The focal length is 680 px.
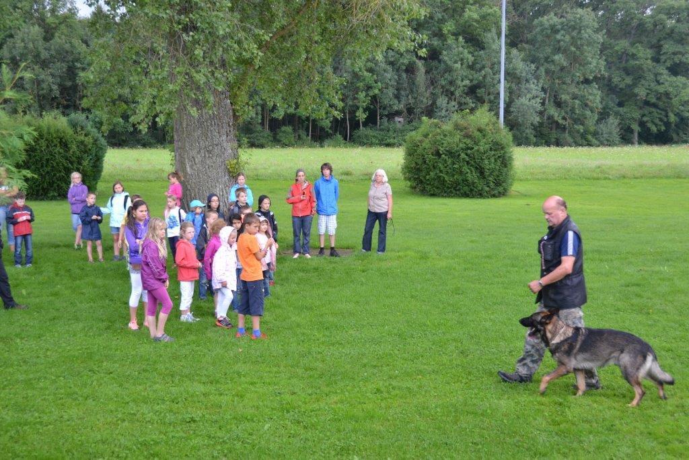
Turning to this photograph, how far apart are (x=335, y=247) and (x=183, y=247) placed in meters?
6.81

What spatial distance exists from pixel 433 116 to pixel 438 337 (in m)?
67.2

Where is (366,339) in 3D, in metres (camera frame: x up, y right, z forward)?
(-1.47, 0.29, 9.11)

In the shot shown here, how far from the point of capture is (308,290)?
12.0 metres

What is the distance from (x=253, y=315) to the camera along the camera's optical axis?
9070 mm

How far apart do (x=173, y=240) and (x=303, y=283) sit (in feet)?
8.49

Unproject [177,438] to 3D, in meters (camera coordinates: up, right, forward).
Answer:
(-1.87, -1.50, 6.09)

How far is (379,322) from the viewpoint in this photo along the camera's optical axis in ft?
32.8

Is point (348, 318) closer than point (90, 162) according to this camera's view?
Yes

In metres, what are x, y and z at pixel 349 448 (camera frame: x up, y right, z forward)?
(-1.92, 0.04, 5.94)

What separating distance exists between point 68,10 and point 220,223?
1319cm

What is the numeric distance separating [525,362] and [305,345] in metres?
2.90

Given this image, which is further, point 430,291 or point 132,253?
point 430,291

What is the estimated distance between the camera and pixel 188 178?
14008 mm

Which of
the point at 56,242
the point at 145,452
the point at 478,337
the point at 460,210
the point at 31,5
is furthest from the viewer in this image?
the point at 31,5

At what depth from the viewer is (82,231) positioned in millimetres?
14023

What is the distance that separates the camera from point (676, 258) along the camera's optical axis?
47.2ft

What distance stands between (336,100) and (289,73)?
1.38 metres

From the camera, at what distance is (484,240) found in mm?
16969

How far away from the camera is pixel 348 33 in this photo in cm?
1480

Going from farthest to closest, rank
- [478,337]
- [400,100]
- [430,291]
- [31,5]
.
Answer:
1. [400,100]
2. [31,5]
3. [430,291]
4. [478,337]

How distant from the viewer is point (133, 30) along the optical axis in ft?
41.2

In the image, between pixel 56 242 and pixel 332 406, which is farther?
pixel 56 242
